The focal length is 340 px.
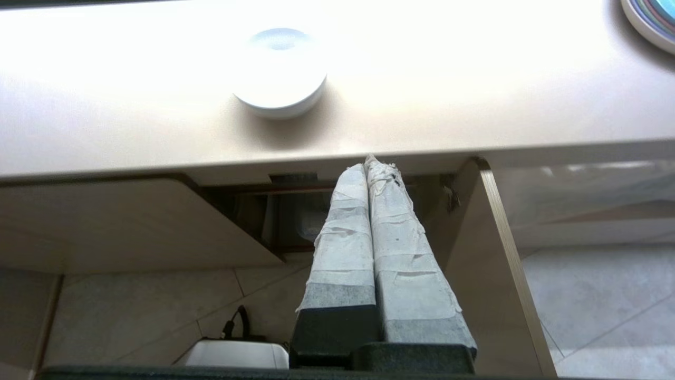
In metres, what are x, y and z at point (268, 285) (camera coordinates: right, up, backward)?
(-0.271, -0.354, -1.306)

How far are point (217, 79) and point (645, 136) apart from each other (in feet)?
1.77

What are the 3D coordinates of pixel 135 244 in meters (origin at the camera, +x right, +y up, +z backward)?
(-0.479, -0.120, -0.797)

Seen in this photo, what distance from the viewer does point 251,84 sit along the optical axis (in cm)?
40.5

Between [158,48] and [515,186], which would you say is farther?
[515,186]

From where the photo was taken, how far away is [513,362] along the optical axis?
42.5cm

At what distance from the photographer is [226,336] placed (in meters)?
1.04

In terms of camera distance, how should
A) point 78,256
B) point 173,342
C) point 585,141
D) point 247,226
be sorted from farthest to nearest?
point 173,342
point 78,256
point 247,226
point 585,141

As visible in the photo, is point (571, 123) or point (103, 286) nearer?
point (571, 123)

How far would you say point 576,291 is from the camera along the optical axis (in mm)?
1240

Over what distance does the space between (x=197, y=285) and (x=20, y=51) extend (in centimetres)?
101.7

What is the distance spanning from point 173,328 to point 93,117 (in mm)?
1083

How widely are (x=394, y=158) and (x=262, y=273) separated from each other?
1.03m

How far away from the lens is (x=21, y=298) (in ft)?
3.86

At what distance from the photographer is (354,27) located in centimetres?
47.8

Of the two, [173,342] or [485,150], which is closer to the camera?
[485,150]

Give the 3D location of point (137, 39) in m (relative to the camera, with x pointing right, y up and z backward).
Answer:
(-0.286, 0.219, -0.480)

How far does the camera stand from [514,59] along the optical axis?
452mm

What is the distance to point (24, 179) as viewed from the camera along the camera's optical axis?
1.378ft

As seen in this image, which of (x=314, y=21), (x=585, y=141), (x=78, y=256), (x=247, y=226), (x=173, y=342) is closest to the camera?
(x=585, y=141)

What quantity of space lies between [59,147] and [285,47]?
0.31 meters

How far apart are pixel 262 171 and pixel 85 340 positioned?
1.33m

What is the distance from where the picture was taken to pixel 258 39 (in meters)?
0.41
